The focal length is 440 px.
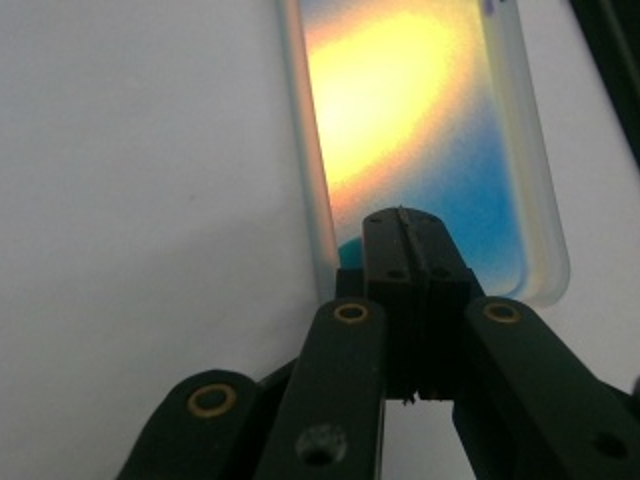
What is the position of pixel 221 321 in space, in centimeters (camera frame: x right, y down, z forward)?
(-2.2, 1.8, 9.9)

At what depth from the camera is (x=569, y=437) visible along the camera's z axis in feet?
0.15

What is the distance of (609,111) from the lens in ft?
0.49

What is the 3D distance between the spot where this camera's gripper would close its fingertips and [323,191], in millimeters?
23

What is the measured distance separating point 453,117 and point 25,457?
0.13 meters

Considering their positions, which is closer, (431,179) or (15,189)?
(15,189)

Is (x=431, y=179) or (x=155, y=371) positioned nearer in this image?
(x=155, y=371)

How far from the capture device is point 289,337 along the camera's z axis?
0.338 ft

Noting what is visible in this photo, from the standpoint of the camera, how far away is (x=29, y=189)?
9.3 cm

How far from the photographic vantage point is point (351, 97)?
11.9cm

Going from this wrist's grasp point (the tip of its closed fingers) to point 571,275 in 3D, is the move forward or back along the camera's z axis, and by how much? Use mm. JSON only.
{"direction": "forward", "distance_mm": 22}

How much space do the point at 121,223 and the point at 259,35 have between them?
6.0 cm

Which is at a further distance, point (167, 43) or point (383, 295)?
point (167, 43)

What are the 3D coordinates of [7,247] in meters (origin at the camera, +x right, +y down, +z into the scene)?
(-0.062, 0.001, 0.090)

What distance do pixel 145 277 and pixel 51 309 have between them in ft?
0.06

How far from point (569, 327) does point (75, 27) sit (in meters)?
0.15

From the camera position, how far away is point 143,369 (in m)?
0.09

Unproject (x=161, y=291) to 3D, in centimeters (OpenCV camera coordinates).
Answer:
(-3.4, 1.1, 9.7)

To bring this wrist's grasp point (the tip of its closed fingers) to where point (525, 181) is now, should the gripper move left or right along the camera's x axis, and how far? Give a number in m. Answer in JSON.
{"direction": "right", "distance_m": 0.046}

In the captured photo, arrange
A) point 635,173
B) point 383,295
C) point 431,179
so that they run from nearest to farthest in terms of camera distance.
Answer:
point 383,295 < point 431,179 < point 635,173

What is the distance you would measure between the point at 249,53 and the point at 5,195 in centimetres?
6.3

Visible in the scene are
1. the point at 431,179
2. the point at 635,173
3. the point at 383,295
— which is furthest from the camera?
the point at 635,173

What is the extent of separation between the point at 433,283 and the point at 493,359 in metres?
0.02

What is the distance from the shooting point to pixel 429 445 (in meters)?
0.11

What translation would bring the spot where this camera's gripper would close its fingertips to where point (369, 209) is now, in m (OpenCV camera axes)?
(-0.006, -0.010, 0.005)

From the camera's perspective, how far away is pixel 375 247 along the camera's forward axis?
0.09 m

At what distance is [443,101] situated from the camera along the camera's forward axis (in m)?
0.13
